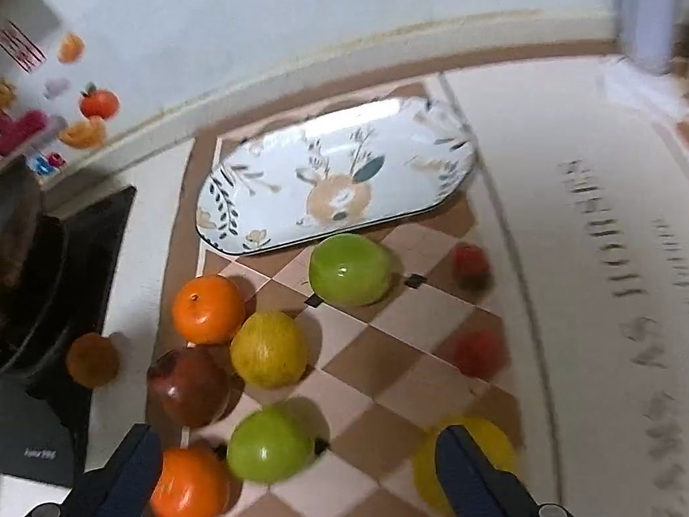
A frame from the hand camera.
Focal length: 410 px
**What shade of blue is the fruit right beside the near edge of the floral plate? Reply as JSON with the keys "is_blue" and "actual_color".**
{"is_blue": false, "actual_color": "green"}

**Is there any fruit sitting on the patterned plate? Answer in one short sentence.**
No, the plate has no fruit sitting on it.

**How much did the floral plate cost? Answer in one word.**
Unknown

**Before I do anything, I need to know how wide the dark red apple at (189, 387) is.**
The physical width of the dark red apple at (189, 387) comes out to 59 millimetres.

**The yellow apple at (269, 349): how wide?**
To fit around the yellow apple at (269, 349), the fingers should spread 61 millimetres.

